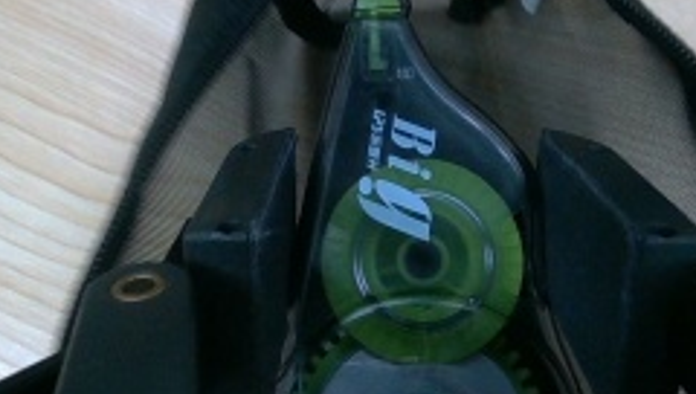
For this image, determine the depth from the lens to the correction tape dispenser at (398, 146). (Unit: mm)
That's 88 mm.
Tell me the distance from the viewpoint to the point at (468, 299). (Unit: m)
Somewhere near 0.081 m.
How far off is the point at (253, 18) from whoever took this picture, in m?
The point at (253, 18) sits about 0.111 m away.
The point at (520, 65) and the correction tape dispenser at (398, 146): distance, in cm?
I get 10.2 cm.
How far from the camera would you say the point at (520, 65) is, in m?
The depth is 0.176 m.
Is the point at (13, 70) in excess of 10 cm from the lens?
yes
